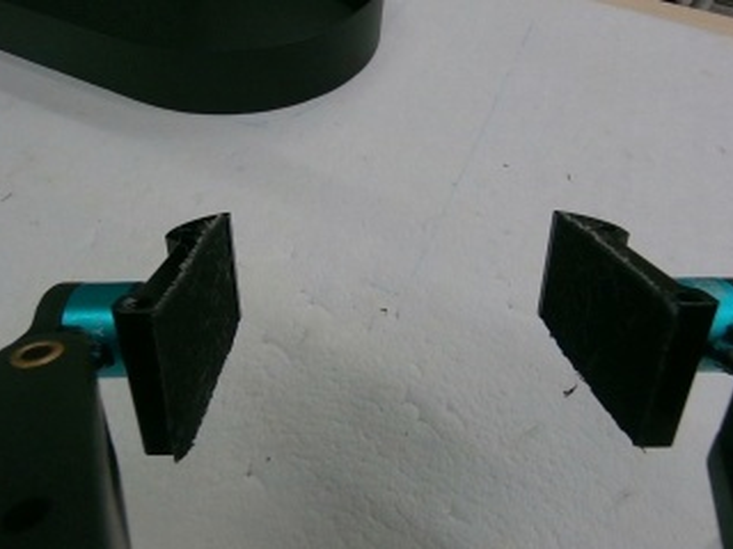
Seen from the camera, point (553, 305) lies at a depth of 10.5cm.
Seen from the camera, point (436, 412) lies at a depth of 14.0cm.
Seen from the camera, point (647, 275) lies at a depth of 7.9cm.
Seen from the camera, point (596, 179) lies at a depth of 20.5cm.
Seen from the camera, point (564, 147) lies at a depth of 21.5cm.
Seen from the camera, point (276, 140) lies at a depth of 20.6cm.
From where the picture was taken, point (159, 275) is about 7.9cm away.
The distance from point (436, 412) to point (553, 305) is 5.2cm.
